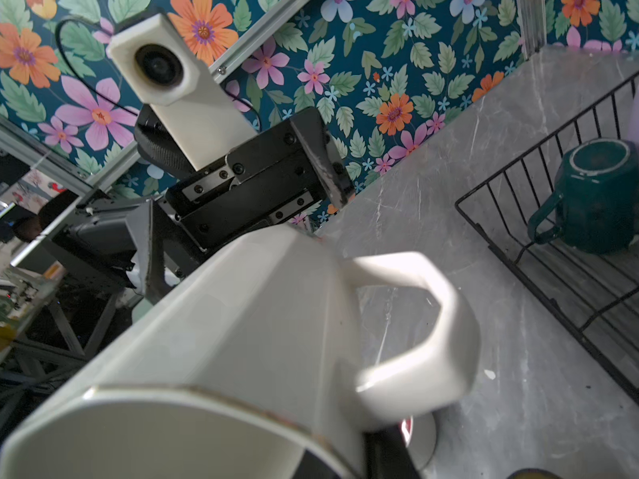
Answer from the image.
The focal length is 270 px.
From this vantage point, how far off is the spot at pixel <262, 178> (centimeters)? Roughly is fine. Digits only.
20
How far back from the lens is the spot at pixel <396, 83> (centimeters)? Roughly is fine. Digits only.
64
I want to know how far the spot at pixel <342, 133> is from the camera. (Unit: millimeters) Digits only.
687
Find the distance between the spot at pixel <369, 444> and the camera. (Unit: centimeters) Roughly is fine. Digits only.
6
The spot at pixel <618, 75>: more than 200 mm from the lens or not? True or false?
true
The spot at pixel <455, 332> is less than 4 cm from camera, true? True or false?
false
